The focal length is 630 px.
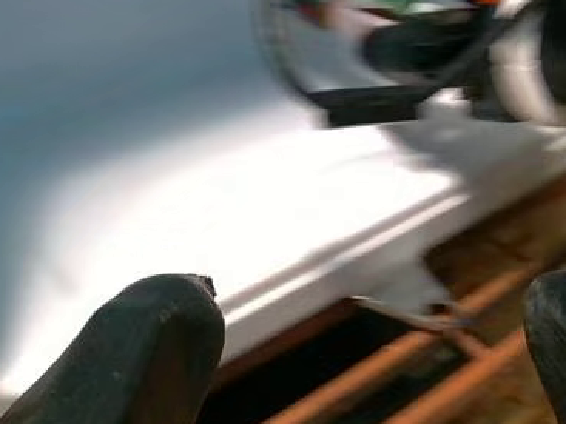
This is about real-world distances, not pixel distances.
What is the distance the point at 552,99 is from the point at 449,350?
0.12m

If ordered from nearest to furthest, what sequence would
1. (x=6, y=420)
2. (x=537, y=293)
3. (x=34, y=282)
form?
(x=6, y=420)
(x=537, y=293)
(x=34, y=282)

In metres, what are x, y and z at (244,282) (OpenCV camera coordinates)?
(-0.015, 0.029, 0.253)

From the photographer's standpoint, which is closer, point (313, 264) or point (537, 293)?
point (537, 293)

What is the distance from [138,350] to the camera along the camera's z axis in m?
0.07

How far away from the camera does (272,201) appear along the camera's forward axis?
294mm

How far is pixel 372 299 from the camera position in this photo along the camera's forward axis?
296mm

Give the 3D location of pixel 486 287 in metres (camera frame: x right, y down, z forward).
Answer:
(0.101, 0.038, 0.306)

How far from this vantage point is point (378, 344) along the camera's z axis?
0.926 ft

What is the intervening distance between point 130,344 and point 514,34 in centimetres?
19.8

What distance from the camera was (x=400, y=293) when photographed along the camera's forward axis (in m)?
0.29

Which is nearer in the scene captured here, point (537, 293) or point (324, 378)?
point (537, 293)

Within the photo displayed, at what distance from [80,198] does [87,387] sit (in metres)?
0.24

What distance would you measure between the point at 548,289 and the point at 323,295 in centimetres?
18.7

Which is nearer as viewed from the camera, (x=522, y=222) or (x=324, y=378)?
(x=324, y=378)

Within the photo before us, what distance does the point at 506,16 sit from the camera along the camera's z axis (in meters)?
0.23

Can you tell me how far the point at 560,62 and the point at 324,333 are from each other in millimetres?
154

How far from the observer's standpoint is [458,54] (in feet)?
0.85

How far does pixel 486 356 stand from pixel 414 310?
39mm

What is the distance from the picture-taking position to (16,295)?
24.1 centimetres

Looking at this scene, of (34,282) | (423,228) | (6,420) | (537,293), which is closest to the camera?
(6,420)

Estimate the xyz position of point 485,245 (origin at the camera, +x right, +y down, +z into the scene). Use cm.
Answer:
(10.9, 1.9, 33.3)

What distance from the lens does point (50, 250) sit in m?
0.27
